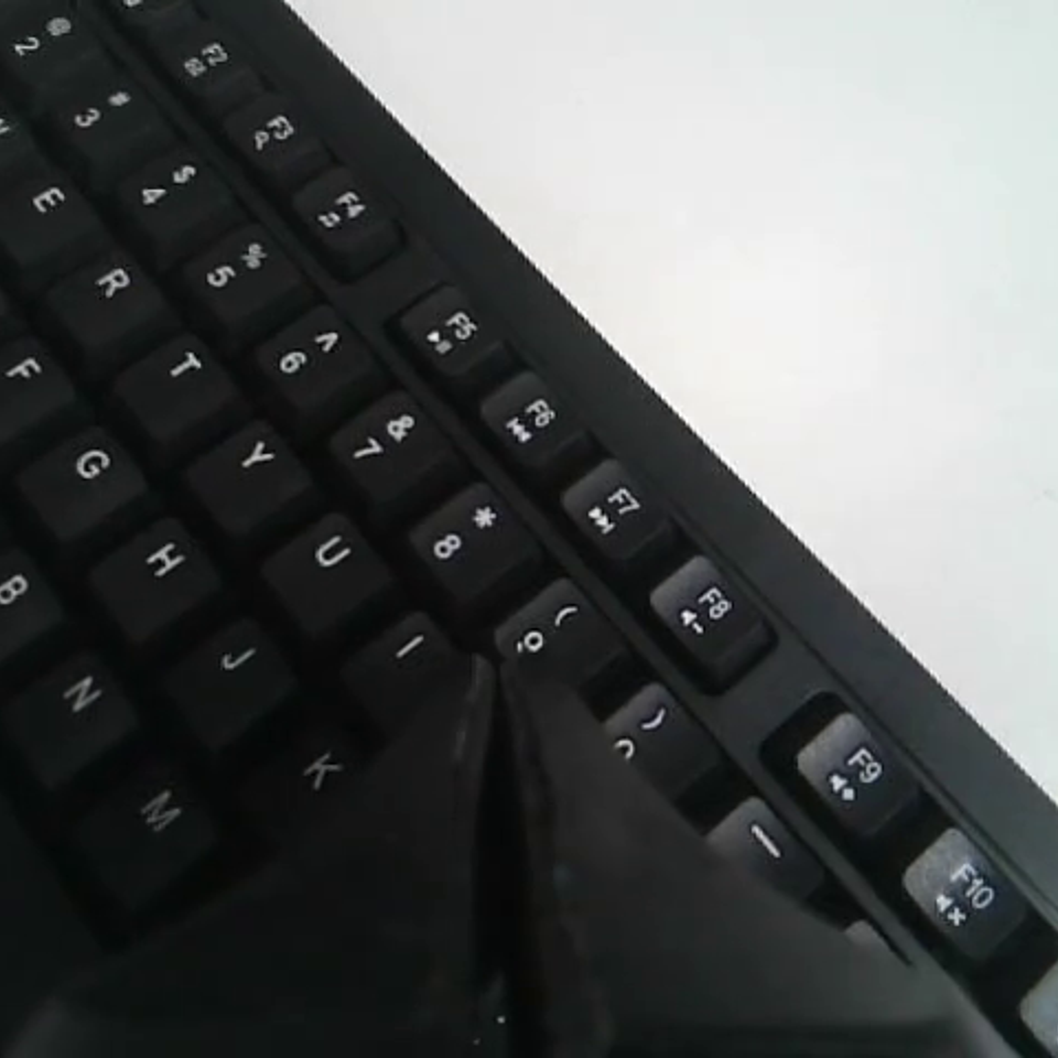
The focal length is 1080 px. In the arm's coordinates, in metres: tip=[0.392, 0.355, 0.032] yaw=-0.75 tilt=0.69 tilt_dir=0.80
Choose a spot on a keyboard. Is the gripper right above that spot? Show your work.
Keyboard: pixel (186, 452)
Going straight down, the gripper lands at: (483, 801)
Error right in the image: about -0.046 m
Error up in the image: about 0.050 m
Image right, in the arm's axes = (cos(yaw), sin(yaw)) = (cos(-0.75), sin(-0.75)) = (0.732, -0.682)
Image up, in the arm's axes = (-sin(yaw), cos(yaw)) = (0.682, 0.732)
Move = error right * image right + error up * image up = -0.046 * (0.732, -0.682) + 0.050 * (0.682, 0.732) = (0.000, 0.068) m
Goal = tip + move = (0.392, 0.355) + (0.000, 0.068) = (0.392, 0.423) m
Length of the move = sqrt(0.000^2 + 0.068^2) = 0.068 m
Lined up (within 0.02 m)? 0.068 >= 0.02, so no
